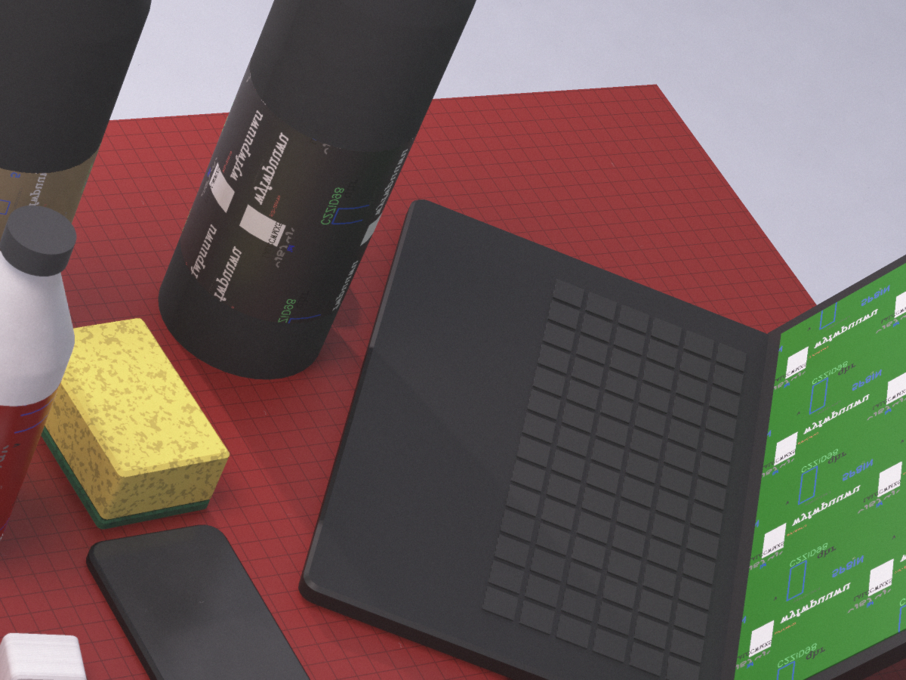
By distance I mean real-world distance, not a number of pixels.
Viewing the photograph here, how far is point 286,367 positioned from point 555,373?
0.150m

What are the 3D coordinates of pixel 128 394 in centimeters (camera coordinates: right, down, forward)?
(-15.3, 2.6, 159.1)

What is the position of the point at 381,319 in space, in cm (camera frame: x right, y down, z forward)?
(-3.7, -1.1, 173.8)

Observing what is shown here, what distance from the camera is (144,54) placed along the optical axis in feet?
9.575

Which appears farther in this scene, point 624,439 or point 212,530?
point 624,439

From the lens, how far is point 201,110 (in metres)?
2.889

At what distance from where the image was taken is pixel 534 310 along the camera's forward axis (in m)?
1.787

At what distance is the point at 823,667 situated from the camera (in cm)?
157.4

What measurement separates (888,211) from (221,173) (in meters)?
1.592

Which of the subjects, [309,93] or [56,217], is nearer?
[56,217]

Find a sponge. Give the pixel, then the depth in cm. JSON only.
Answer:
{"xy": [130, 429], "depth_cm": 157.4}

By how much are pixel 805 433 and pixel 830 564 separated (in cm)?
12.1

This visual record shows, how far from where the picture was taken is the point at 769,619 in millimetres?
1637

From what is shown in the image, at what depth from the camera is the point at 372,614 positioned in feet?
5.201

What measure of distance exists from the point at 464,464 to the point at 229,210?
17.5 cm

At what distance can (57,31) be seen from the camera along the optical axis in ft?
4.746

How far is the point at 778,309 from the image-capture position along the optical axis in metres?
1.883
